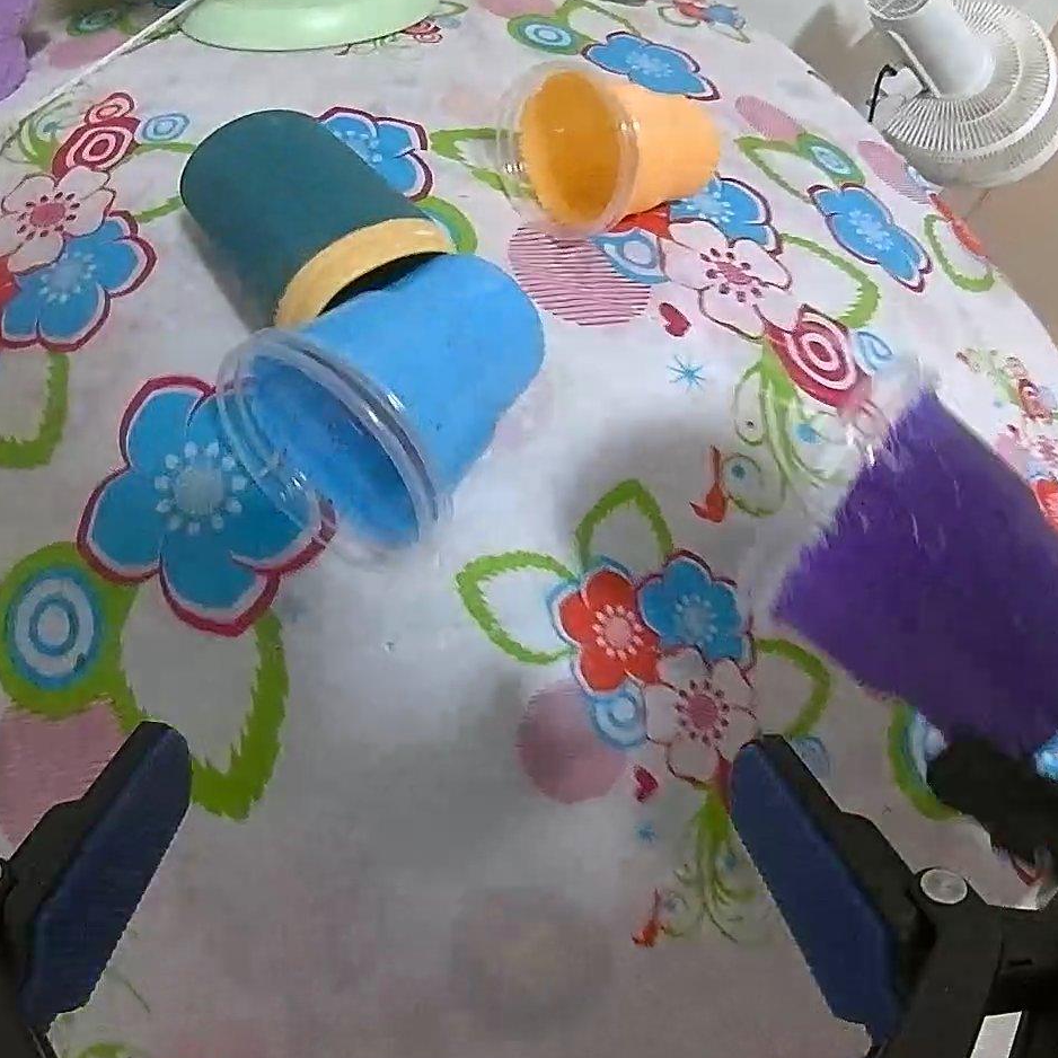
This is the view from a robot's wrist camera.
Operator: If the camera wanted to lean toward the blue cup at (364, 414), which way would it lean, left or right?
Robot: left
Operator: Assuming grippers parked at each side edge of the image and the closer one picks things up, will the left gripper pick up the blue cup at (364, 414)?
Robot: yes
